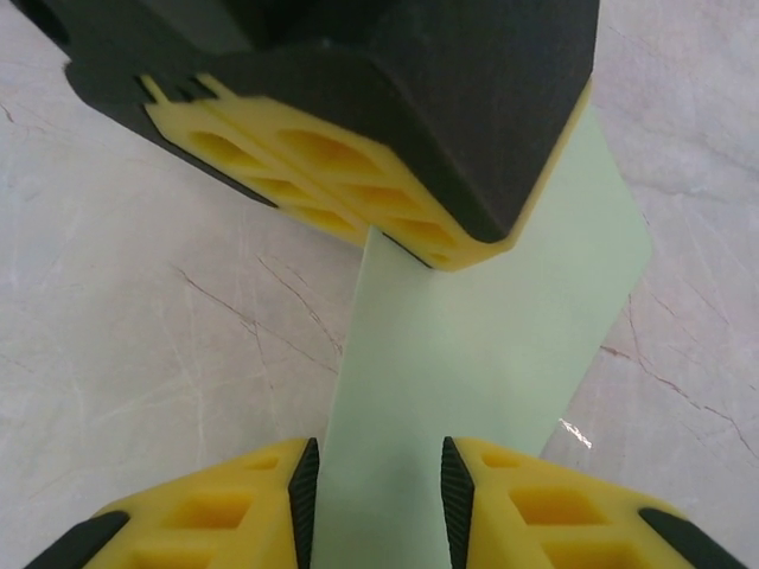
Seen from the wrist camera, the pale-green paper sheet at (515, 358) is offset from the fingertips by 4.3 centimeters right.
